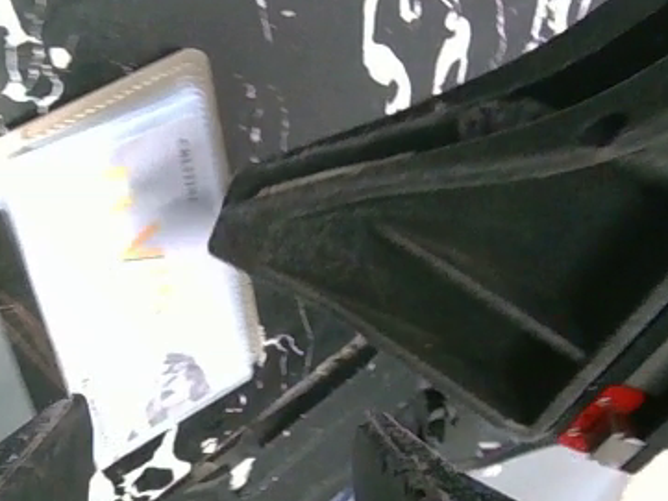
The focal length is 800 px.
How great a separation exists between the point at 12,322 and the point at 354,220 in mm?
82

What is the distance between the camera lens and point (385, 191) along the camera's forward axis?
159mm

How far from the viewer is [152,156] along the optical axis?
0.636 ft

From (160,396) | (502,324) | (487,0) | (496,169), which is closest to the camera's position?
(496,169)

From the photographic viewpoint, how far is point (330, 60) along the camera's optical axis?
26.3 centimetres

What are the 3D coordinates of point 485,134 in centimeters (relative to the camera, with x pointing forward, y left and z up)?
(16.9, -3.0, 2.3)

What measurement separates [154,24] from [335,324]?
14.6cm

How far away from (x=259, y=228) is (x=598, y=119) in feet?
0.219

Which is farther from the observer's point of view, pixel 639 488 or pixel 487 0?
pixel 639 488

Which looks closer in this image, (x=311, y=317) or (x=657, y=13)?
(x=657, y=13)

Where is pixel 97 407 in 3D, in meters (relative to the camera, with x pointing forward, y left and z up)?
(0.202, 0.062, -0.041)

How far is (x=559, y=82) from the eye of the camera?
0.544 ft

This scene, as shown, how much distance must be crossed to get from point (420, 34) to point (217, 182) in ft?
0.391

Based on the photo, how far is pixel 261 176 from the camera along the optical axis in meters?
0.178

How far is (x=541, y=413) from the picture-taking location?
168 millimetres

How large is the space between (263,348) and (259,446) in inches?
1.71

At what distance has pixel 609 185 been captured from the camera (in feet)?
0.502

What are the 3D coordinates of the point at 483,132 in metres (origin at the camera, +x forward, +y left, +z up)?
(0.169, -0.029, 0.023)

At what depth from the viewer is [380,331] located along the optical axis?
0.574 feet

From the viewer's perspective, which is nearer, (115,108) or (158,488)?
(115,108)

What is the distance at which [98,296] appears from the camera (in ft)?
0.635

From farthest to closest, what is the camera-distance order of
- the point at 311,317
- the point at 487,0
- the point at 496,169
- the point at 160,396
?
the point at 487,0, the point at 311,317, the point at 160,396, the point at 496,169

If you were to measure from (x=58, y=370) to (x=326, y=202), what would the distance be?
0.082m
